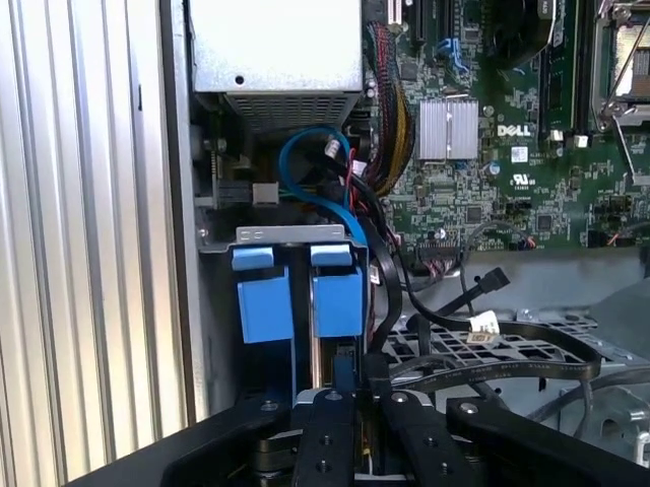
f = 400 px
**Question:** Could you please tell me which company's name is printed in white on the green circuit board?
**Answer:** Dell

**Question:** How far back from the lens is the power-supply box at 274,45 (cm)?
**Answer:** approximately 14.6 centimetres

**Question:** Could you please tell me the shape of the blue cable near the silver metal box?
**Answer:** The blue cable bends round in a curved loop.

**Question:** For the log: distance between the green motherboard at 508,172 and the loose black connector at 495,280 (cm)?
**Answer:** approximately 8.6 centimetres

**Question:** What's the camera depth reading for the loose black connector at 495,280 (cm)?
**Answer:** approximately 28.2 centimetres

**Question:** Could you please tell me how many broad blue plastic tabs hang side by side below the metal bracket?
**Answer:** There are two broad blue plastic tabs.

